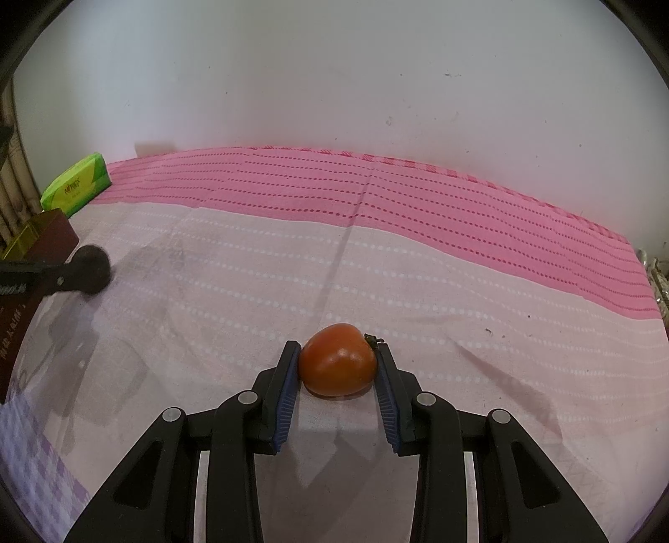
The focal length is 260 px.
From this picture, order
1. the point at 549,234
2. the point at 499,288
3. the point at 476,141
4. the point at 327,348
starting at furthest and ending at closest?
the point at 476,141, the point at 549,234, the point at 499,288, the point at 327,348

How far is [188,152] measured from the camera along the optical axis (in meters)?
0.31

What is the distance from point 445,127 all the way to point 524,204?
0.13 metres

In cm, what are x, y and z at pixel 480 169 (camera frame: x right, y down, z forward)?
(17.8, -14.0, 26.0)

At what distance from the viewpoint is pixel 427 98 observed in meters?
0.22

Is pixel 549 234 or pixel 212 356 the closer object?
pixel 212 356

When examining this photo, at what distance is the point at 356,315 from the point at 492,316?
0.09 m

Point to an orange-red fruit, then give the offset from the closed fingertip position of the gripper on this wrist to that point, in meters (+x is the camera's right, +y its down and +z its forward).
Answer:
[338,366], offset (0.000, -0.002, -0.027)

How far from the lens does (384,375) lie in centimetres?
9.4

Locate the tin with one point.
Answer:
(46, 236)

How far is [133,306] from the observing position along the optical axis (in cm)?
14.1

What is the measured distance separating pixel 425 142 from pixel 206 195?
25.1 cm

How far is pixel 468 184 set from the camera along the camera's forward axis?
248 millimetres

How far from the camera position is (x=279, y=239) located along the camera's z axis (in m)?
0.18

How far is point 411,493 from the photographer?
82 millimetres

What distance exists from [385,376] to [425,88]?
286 millimetres

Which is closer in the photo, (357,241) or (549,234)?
(357,241)

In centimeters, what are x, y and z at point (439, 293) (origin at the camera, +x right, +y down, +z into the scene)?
(6.6, 0.7, 15.6)

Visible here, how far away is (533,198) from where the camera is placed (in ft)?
0.83
